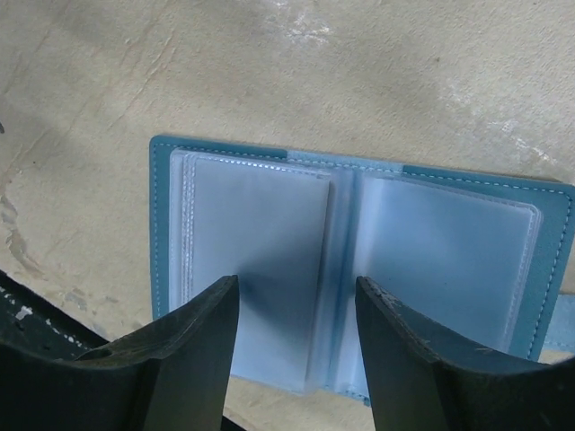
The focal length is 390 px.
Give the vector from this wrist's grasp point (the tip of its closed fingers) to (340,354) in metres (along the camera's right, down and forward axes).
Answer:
(0.019, 0.029, 0.010)

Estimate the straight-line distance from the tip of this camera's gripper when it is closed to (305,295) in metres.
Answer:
0.005

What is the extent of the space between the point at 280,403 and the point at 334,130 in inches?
5.07

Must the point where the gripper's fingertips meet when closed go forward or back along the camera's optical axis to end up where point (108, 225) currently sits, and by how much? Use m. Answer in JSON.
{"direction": "forward", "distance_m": 0.033}

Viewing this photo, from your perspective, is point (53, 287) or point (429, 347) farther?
point (53, 287)

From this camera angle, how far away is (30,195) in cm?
18.7

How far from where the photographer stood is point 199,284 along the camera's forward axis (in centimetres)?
16.3

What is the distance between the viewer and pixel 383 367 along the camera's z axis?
96 millimetres

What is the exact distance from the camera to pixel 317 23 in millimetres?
136

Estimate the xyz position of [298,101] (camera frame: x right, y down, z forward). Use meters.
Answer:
(0.004, -0.042, 0.144)

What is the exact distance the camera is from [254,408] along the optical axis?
18.8 cm

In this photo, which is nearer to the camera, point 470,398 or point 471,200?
point 470,398

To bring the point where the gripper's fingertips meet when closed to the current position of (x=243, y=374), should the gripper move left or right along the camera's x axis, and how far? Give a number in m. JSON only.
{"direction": "left", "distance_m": 0.022}

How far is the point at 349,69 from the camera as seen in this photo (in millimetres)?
137

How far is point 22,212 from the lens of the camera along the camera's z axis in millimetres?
191

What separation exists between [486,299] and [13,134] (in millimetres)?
211

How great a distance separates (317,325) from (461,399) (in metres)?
0.10

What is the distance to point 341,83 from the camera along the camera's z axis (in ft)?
0.46

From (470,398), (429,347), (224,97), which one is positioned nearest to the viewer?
(470,398)

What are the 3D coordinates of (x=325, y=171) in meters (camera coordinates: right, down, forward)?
(0.014, -0.015, 0.138)

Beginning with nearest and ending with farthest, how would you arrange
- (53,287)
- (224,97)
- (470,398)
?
(470,398)
(224,97)
(53,287)

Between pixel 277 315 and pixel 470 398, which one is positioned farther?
pixel 277 315

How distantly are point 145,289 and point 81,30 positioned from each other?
0.371 feet

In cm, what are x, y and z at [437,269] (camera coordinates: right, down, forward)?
(5.3, 1.9, 13.6)

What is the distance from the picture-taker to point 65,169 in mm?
178

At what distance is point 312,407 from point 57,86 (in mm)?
181

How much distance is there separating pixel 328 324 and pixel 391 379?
6.7cm
